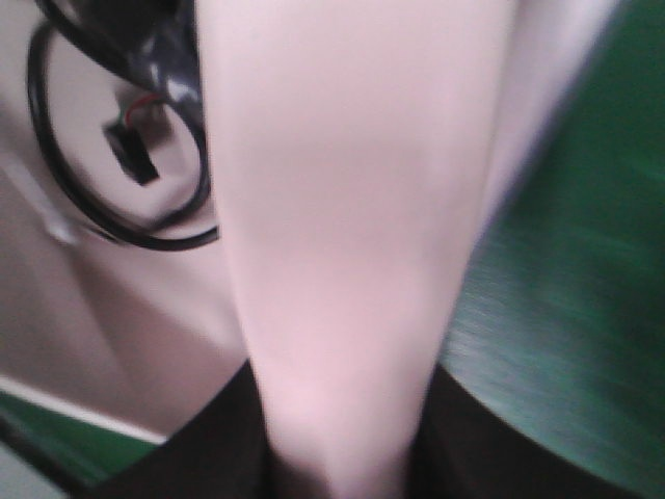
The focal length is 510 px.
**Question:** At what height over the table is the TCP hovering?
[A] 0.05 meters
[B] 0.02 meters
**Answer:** A

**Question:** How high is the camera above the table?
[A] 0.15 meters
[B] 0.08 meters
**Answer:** A

